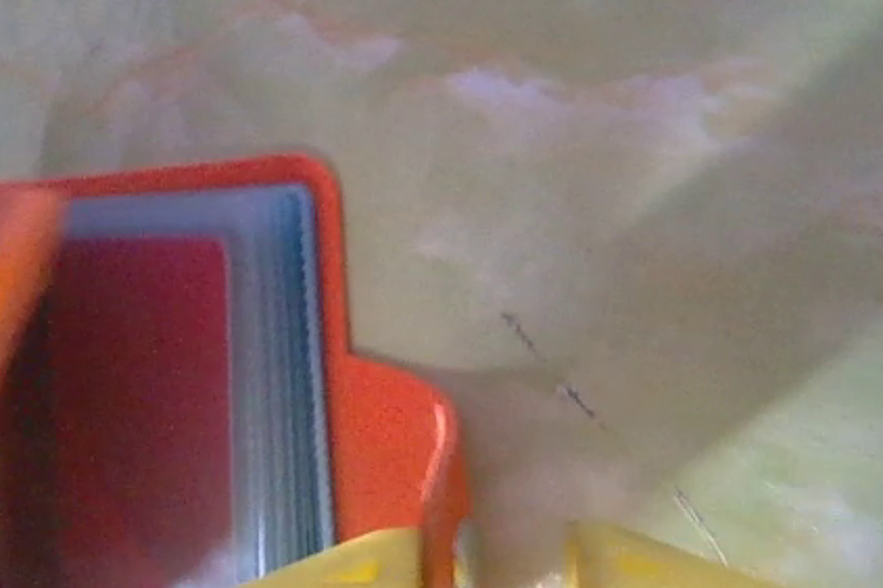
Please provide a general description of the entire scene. An open orange-red holder containing a stack of clear plastic sleeves is at the left, with a dark red rectangular panel visible among the sleeves. It is seen against a pale, mottled surface with a few thin dark marks and a broad shadow. Parts of yellow gripper jaws appear along the bottom edge.
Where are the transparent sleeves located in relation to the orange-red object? The transparent sleeves are inside the orange-red holder.
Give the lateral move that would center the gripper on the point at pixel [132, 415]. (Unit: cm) 6cm to the left
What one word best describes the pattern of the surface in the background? Marbled
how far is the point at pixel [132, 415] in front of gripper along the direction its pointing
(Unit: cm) around 4cm
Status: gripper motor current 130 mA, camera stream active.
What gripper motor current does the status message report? 130 mA
